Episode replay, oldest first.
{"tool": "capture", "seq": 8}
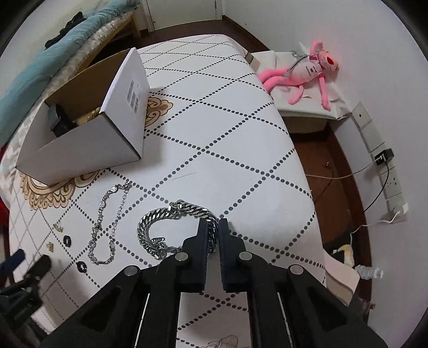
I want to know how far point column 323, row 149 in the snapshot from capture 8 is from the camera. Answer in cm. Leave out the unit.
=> 62.9
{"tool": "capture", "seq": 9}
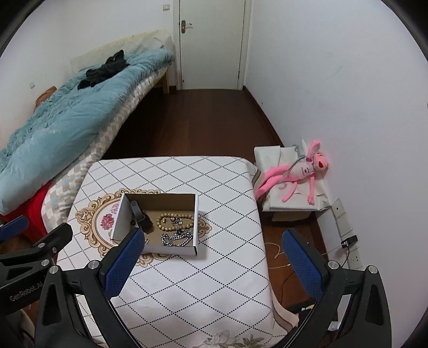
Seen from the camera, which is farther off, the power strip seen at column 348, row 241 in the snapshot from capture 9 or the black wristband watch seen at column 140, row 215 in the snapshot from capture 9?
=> power strip
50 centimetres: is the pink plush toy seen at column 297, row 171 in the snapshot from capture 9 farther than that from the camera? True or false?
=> true
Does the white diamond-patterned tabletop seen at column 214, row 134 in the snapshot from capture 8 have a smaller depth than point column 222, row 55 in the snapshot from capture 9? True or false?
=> true
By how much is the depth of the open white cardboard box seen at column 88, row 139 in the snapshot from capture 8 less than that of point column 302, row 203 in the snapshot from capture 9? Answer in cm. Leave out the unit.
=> 60.5
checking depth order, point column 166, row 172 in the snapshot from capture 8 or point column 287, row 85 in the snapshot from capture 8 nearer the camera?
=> point column 166, row 172 in the snapshot from capture 8
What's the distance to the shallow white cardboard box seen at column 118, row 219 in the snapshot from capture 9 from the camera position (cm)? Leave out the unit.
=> 31.1
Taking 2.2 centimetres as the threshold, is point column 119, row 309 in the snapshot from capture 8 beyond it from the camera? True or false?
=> true
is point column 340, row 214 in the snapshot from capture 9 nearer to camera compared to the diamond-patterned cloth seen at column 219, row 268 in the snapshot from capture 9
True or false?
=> false
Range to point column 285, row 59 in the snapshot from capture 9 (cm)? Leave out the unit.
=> 88.0
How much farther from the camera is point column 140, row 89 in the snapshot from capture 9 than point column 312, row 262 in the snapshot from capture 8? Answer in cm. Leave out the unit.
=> 89.6
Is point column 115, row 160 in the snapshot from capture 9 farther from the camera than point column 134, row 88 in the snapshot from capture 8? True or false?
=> true
